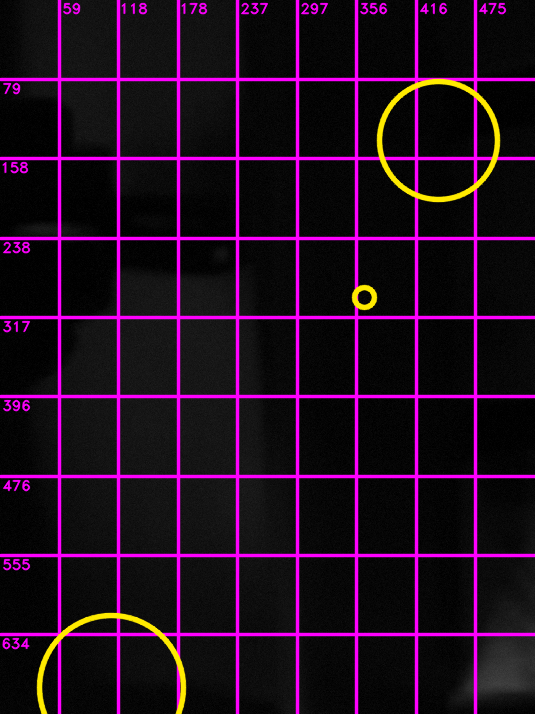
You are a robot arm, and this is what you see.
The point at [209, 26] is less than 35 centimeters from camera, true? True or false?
true
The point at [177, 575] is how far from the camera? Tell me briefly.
Depth: 23.5 centimeters.
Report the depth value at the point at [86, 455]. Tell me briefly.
It's roughly 23.6 centimeters from the lens.
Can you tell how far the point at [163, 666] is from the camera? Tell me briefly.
Depth: 23.8 centimeters.
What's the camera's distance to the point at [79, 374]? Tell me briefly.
Close to 23.4 centimeters.
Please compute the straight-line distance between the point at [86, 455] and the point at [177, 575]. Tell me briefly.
Close to 2.6 centimeters.
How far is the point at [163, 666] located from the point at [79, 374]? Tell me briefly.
5.5 centimeters or so.
